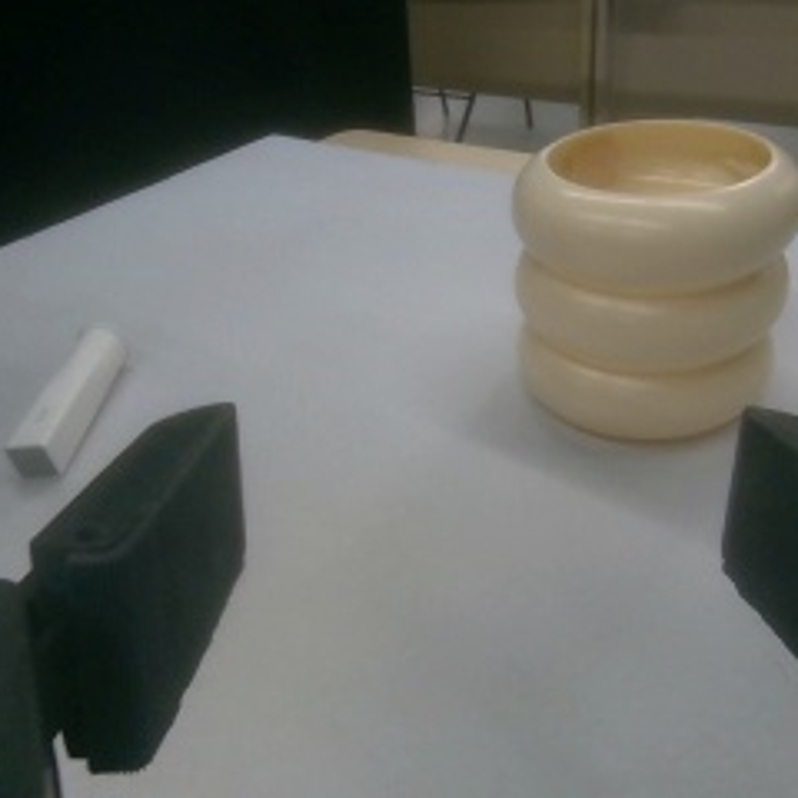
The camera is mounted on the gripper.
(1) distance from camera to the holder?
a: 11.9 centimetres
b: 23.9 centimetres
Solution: b
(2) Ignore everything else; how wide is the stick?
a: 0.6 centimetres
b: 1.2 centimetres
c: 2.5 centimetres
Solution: c
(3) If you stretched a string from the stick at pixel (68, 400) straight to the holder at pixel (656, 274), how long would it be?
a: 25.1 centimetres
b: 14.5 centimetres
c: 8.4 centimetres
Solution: a
